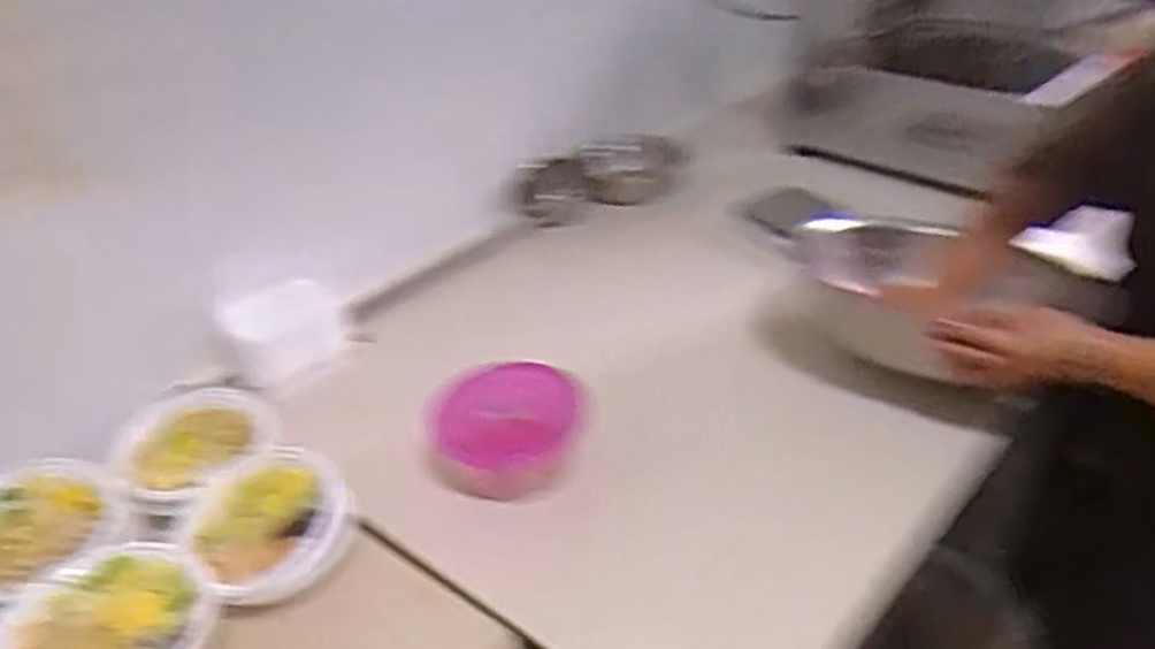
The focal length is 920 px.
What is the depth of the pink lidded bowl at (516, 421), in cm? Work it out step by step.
Endpoints: (426, 423), (583, 423)
Real size ~ 16.3 cm
Size in pixels = 583 - 426 = 157 px
Depth = focal length * real size / size in pixels = 920 * 16.3 / 157 = 95.5 cm
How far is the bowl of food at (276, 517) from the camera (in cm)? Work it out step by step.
Endpoints: (207, 572), (339, 471)
Real size ~ 15.8 cm
Size in pixels = sqrt((339 - 207)**2 + (572 - 471)**2) = 166 px
Depth = focal length * real size / size in pixels = 920 * 15.8 / 166 = 87.6 cm
